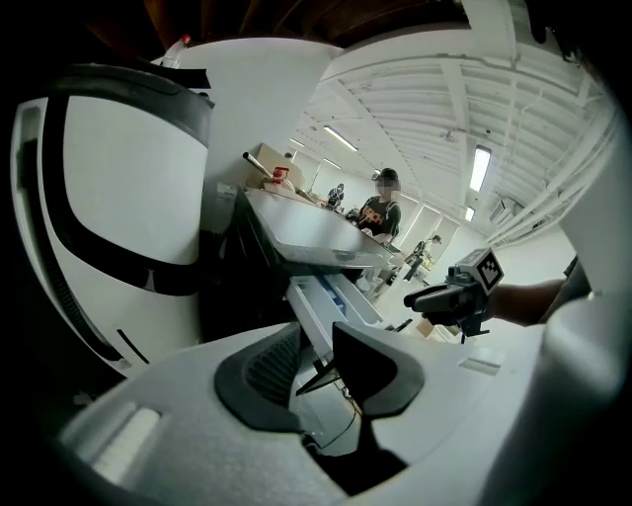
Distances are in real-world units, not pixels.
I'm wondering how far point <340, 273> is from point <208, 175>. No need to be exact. 153 cm
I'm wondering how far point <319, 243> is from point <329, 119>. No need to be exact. 431 cm
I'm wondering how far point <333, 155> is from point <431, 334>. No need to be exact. 625 cm
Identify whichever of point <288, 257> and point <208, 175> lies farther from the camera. point <208, 175>
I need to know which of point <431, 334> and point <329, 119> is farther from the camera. point <329, 119>
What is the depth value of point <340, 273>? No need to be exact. 35 cm
